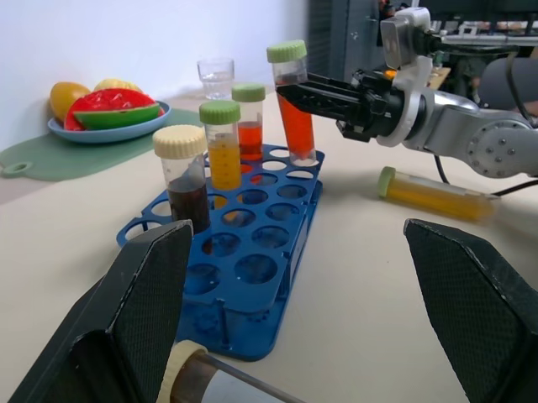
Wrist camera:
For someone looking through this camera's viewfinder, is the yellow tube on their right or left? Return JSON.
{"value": "right"}
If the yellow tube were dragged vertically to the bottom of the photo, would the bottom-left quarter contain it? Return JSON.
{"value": "no"}
